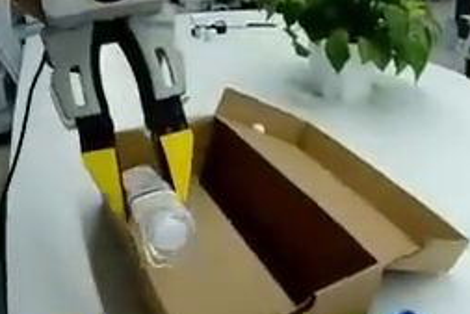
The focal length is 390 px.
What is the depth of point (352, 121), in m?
0.677
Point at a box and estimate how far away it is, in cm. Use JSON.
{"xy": [300, 227], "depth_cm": 33.9}
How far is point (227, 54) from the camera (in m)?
1.084
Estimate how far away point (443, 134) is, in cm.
62.6
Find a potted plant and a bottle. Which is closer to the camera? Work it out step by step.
Potted plant: at (357, 19), depth ≈ 64.0 cm
Bottle: at (158, 214), depth ≈ 19.3 cm
Compare the depths: 19.3 < 64.0
Closer: bottle
